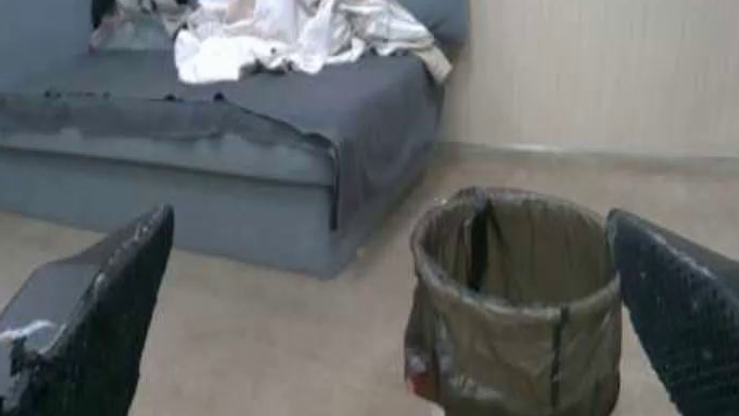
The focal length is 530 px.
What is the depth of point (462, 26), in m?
1.534
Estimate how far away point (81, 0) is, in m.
1.885
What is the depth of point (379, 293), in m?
1.076
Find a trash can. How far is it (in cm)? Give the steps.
Pixel: (513, 359)
Opposite edges: (404, 354), (618, 368)
Size in the image = √((618 - 404)² + (368 - 354)²) = 214 px
True size ≈ 23.6 cm
Depth = focal length · true size / size in the image = 530 · 23.6 / 214 = 58.4 cm
